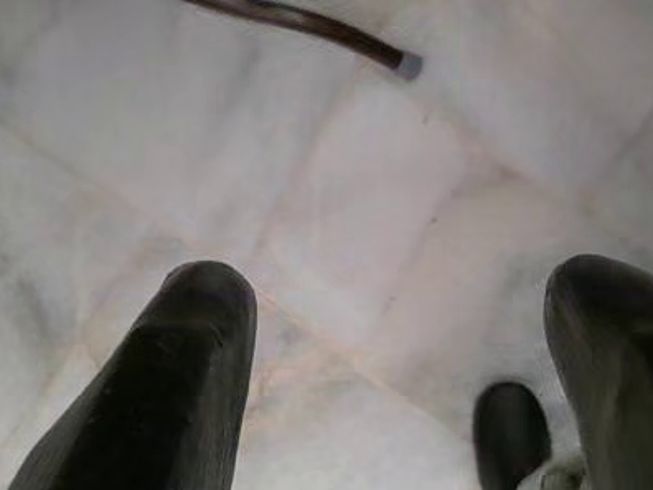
The spot at (228, 287) or the spot at (267, 225): which one is farther away from the camera? the spot at (267, 225)
The spot at (183, 357) or the spot at (637, 213): which one is farther away from the camera? the spot at (637, 213)
Give me the depth of the spot at (604, 99). (in millimetres) 651 mm
Judging from the image, how far is the spot at (604, 99) from the spot at (267, 225) (millimetres)? 357 mm
What's the camera's distance to the spot at (312, 391) (millimetres)? 655 mm
Estimate how far the spot at (418, 421) lies from the spot at (312, 391) in the physical scene. (in millimetres) 106 mm
What's the camera's distance to the spot at (418, 421) (millimetres)? 637 mm
